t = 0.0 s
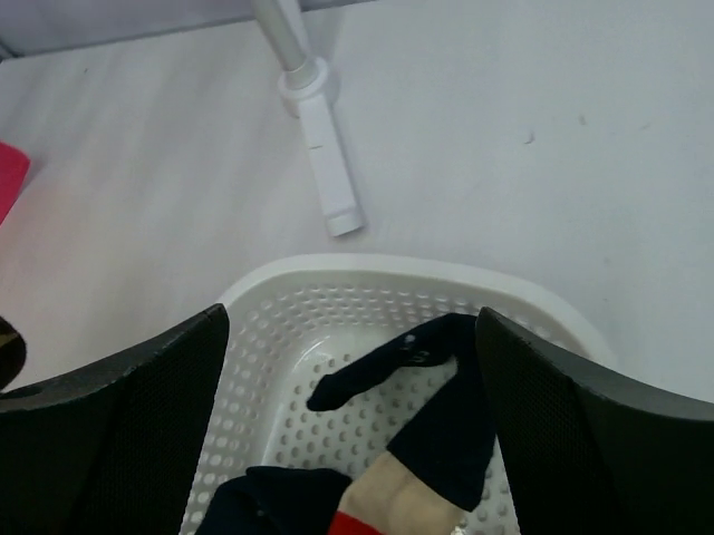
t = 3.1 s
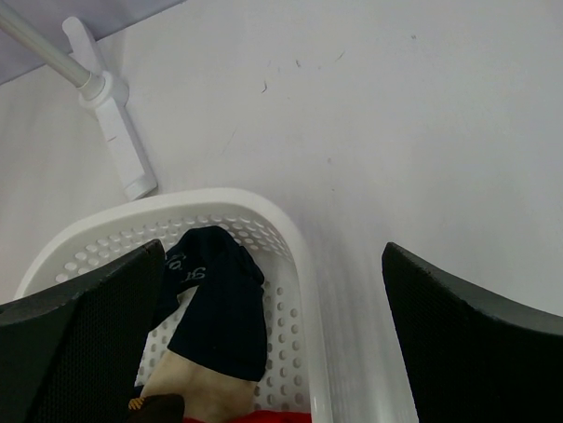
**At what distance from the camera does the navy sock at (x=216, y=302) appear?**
approx. 0.243 metres

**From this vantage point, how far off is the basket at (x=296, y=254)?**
approx. 0.205 metres

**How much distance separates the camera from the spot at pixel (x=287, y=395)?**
approx. 0.258 metres

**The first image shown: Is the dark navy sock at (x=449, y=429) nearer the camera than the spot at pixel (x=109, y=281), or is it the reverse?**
the dark navy sock at (x=449, y=429)

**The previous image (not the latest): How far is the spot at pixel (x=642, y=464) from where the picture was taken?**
approx. 0.062 metres

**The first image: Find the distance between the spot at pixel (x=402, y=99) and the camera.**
approx. 0.414 metres

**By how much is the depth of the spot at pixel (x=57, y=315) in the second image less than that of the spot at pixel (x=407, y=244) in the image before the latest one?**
0.270 metres

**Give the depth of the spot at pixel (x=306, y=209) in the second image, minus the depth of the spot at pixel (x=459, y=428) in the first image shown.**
0.079 metres

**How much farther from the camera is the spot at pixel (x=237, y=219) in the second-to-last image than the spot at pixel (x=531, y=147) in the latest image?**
0.145 metres

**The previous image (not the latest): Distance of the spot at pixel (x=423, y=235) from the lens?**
approx. 0.348 metres

